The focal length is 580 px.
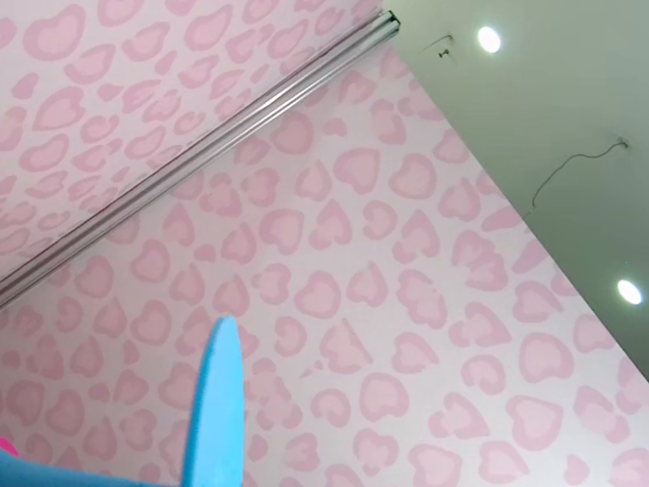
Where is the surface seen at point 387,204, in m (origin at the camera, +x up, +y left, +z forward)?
(0.060, -0.088, 0.979)

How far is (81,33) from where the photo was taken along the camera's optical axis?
576mm

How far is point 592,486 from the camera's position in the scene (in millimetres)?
920

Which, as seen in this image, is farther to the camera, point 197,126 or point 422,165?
point 422,165

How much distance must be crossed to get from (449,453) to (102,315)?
577mm

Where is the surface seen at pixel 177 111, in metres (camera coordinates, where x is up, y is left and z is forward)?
(0.186, 0.223, 0.837)

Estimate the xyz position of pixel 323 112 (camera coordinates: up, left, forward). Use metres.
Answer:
(0.207, 0.012, 0.996)

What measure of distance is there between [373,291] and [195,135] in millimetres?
369

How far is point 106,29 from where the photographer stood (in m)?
0.60

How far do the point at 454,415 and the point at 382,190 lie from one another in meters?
0.33

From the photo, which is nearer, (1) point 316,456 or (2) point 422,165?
(1) point 316,456

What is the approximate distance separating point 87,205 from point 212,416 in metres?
0.86

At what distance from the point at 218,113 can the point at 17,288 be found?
450mm

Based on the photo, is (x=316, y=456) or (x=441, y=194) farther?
(x=441, y=194)

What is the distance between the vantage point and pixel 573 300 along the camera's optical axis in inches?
37.94

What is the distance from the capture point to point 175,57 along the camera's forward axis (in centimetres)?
72.7

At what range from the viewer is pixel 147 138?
2.746ft

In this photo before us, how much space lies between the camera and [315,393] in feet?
3.05

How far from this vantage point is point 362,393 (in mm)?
934

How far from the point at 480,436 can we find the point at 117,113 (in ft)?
2.23

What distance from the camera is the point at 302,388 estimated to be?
93.0cm
